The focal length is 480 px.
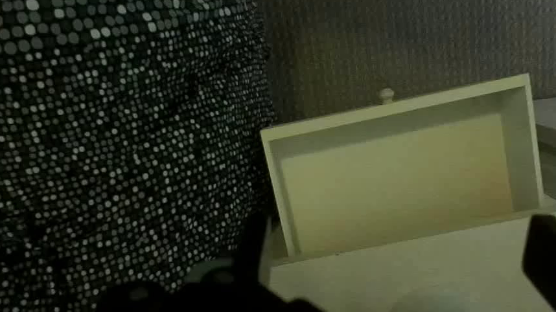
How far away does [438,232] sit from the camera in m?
0.439

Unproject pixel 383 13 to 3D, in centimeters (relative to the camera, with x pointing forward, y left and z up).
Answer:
(104.2, -23.1, 30.9)

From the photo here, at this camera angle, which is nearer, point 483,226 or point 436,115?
point 483,226

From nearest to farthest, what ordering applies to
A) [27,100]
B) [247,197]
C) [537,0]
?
[27,100] → [247,197] → [537,0]

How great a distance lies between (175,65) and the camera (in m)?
0.462

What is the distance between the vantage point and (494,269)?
0.442 metres

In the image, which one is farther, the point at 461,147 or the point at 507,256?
the point at 461,147

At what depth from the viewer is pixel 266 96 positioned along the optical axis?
587 mm

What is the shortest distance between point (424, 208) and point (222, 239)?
0.841 feet

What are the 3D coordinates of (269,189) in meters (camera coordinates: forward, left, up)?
(0.551, 0.010, -0.039)

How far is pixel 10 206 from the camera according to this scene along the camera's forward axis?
392 millimetres

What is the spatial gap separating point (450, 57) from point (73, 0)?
0.866 metres

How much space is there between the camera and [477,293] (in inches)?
17.60

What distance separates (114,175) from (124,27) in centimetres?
12.7

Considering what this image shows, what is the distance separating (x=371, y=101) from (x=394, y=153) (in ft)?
1.789

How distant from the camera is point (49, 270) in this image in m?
0.401

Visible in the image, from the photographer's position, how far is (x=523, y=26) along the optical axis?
3.415 ft

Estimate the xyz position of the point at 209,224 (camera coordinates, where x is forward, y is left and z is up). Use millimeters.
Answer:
(465, 66, -68)

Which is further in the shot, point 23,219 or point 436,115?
point 436,115

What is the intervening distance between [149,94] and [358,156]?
0.815 ft

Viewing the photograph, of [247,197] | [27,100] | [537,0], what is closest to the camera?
[27,100]

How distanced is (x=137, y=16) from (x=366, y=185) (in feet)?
1.014

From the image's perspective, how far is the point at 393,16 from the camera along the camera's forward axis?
104.3 cm
